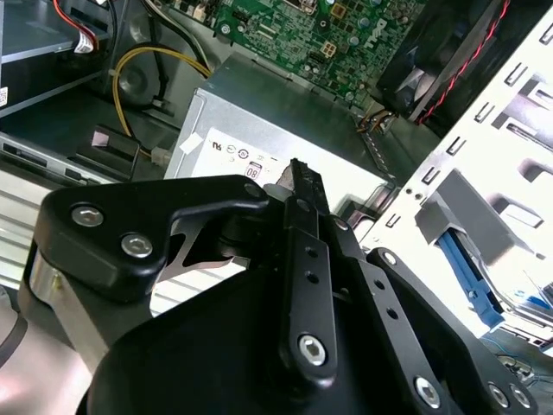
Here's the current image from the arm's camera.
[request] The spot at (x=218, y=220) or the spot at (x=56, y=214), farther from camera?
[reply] The spot at (x=218, y=220)
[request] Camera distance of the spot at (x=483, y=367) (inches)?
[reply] Approx. 3 inches
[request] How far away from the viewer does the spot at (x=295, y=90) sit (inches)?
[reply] Approx. 12 inches
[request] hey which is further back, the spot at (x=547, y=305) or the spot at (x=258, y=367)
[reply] The spot at (x=547, y=305)
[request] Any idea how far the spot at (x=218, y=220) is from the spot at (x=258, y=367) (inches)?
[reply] Approx. 2 inches
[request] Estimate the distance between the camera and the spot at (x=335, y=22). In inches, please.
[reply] Approx. 12 inches
